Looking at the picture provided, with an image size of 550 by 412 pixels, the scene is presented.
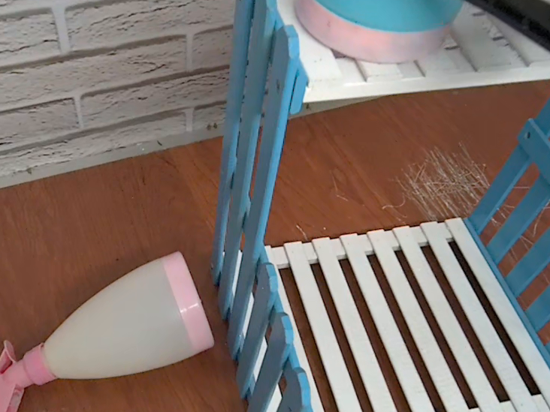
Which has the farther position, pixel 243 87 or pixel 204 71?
pixel 204 71

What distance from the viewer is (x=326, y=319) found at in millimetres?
486

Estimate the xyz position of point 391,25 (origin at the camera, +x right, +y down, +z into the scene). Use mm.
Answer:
(54, -79, 262)

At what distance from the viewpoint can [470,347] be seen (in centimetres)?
48.4

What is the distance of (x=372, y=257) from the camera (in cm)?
55.2

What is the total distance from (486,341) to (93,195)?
0.427 metres

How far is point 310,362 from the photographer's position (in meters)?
0.463

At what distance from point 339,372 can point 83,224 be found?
0.984ft

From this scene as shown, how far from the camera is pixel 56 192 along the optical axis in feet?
1.798

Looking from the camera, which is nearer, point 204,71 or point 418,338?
point 418,338

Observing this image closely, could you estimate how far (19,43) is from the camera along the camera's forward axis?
1.624 ft

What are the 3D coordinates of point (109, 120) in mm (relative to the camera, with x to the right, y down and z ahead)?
(-200, -93, 602)

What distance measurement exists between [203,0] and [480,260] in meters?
0.390

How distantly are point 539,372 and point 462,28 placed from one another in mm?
320

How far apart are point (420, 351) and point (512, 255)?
0.180 metres

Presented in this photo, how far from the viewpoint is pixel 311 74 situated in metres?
0.263

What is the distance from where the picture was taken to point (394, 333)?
0.483 m

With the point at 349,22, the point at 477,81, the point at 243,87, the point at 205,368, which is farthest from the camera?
the point at 205,368

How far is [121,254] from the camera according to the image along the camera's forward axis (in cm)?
50.9

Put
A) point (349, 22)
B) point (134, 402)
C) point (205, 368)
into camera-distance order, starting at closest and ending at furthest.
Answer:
1. point (349, 22)
2. point (134, 402)
3. point (205, 368)

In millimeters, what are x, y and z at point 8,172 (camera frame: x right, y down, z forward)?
(-312, -36, 570)

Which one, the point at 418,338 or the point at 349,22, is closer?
the point at 349,22

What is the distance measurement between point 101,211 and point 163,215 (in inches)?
2.68
